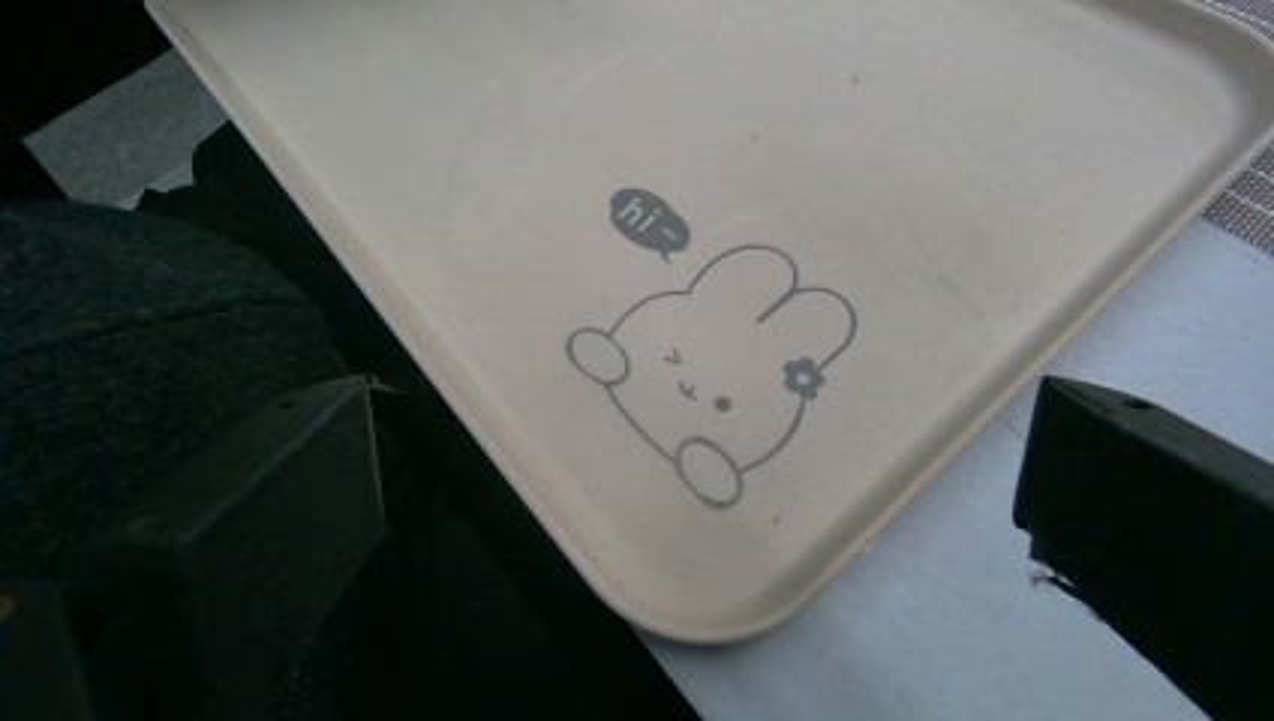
width of the rabbit drawing located at (716, 362) in scene: 6.8 cm
distance camera to the dark sleeve located at (136, 328): 18.7 cm
